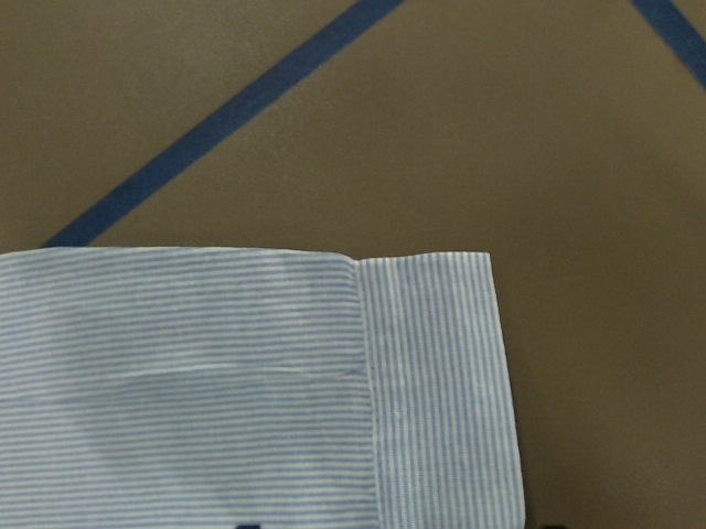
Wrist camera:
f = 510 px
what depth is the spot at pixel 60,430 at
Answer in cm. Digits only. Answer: 17.8
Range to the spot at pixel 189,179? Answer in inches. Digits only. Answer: 7.0
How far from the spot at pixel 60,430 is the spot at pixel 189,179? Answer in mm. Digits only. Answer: 99
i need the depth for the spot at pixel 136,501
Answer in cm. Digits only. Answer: 17.4
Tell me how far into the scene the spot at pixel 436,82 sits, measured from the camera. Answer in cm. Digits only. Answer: 17.1
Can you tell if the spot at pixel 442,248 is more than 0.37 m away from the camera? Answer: no
